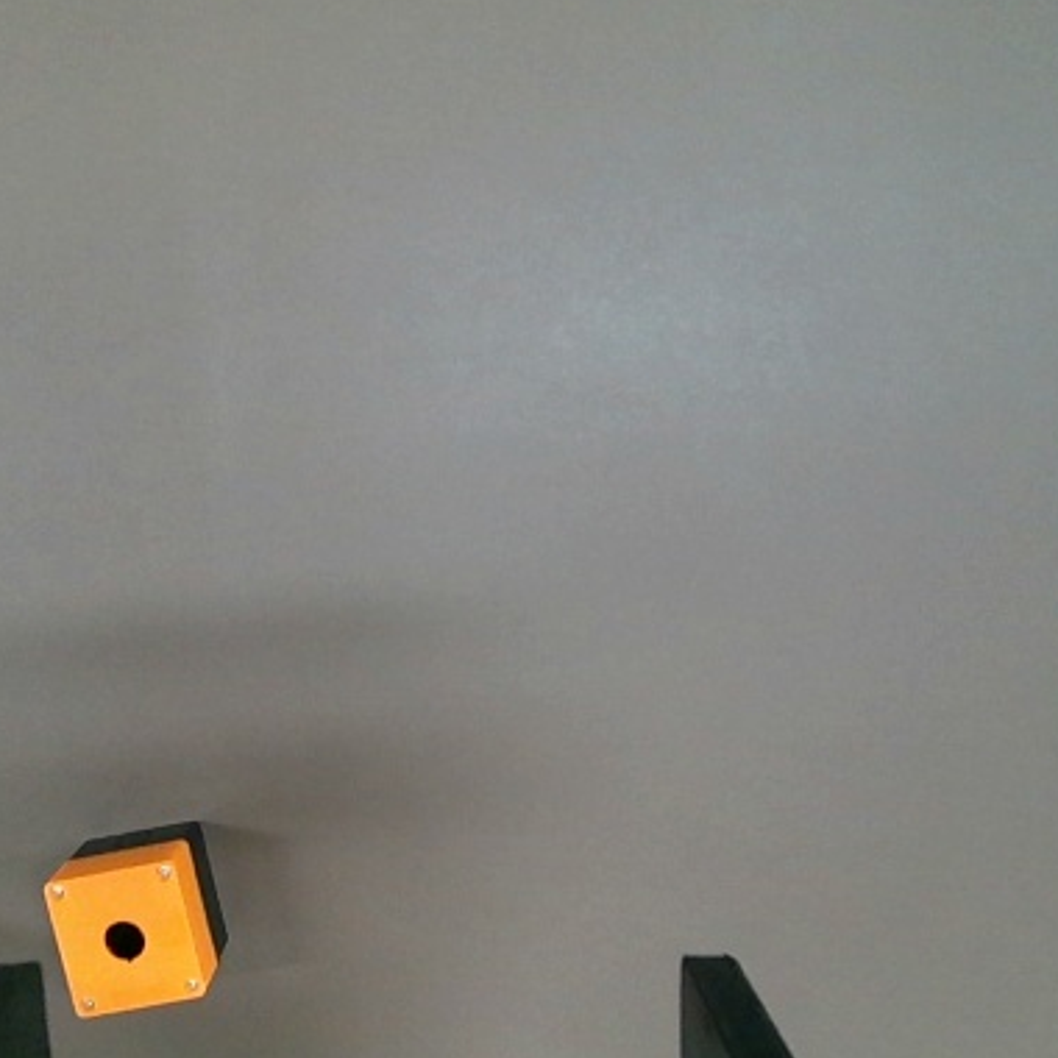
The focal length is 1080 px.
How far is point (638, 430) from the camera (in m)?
0.591
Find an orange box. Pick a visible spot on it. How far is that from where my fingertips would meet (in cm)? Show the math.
Where the fingertips would meet: pixel (364, 975), depth ≈ 16.4 cm
Orange box: pixel (135, 911), depth ≈ 56.5 cm
Forward = object depth - fingertip depth = 56.5 - 16.4 = 40.1 cm
Right of the fingertips ≈ -14.7 cm
Down from the fingertips ≈ 11.3 cm
Distance = sqrt(forward^2 + right^2 + down^2) = sqrt(40.1^2 + (-14.7)^2 + 11.3^2) = 44.2 cm
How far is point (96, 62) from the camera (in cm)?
56.9
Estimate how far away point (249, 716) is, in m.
0.615
